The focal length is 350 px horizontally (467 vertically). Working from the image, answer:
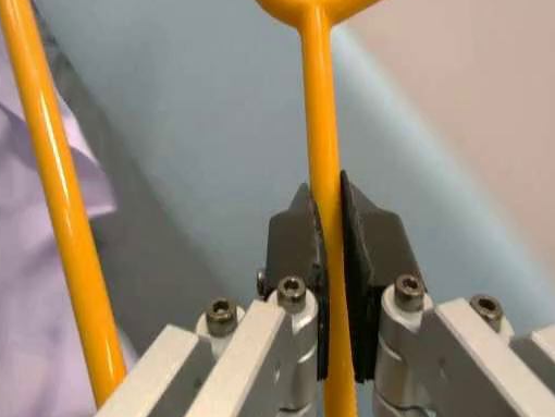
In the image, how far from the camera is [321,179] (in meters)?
0.126

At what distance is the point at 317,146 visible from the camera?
12.7cm

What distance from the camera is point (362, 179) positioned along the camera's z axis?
0.514m

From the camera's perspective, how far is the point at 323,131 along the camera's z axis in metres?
0.127

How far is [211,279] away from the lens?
623mm

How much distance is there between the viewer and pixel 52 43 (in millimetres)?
755

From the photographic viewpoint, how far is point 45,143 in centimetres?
12.1

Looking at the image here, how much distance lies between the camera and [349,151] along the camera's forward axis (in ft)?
1.706

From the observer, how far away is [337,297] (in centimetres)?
12.4
